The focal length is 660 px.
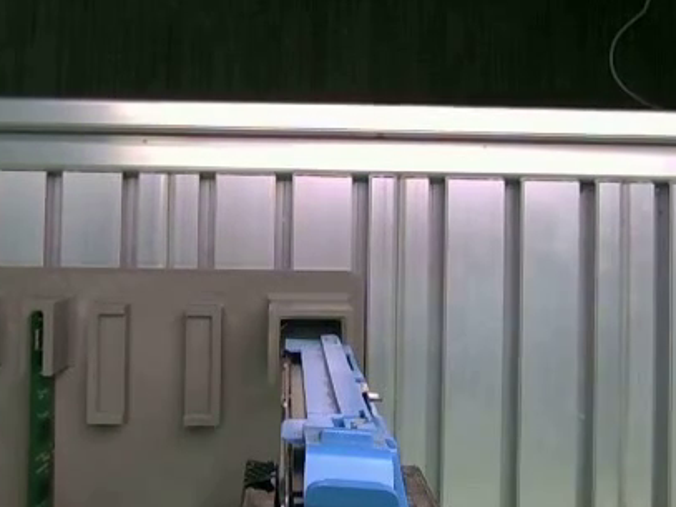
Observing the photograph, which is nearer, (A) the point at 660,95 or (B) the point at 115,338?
(B) the point at 115,338

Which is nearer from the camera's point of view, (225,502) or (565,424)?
(225,502)

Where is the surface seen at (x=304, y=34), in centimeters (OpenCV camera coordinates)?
(-5.9, -38.8, 113.7)

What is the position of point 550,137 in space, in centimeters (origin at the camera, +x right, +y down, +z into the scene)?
(11.1, -6.1, 34.7)

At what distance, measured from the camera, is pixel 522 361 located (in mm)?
354

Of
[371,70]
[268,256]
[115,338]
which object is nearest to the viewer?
[115,338]

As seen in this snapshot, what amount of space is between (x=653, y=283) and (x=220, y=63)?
3.040ft

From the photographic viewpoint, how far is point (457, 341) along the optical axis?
1.149 ft

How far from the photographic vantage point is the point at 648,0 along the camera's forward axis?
3.880 feet

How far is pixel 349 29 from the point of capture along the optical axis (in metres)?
1.14

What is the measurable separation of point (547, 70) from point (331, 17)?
0.40 m

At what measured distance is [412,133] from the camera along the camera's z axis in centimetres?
34.2

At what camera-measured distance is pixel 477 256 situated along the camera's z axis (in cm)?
34.9

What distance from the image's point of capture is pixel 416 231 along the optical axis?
345 mm

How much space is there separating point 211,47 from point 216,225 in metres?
0.88

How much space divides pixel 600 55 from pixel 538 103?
14.2cm

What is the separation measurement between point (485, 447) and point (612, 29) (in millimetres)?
1052

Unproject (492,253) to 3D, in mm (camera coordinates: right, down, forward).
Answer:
(80, 0, 350)

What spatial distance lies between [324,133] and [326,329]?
10.2 centimetres

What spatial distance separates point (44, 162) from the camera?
1.069 feet

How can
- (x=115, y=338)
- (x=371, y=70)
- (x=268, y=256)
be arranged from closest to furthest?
(x=115, y=338) < (x=268, y=256) < (x=371, y=70)

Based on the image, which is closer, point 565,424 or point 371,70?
point 565,424

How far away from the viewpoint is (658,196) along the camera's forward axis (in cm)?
35.6
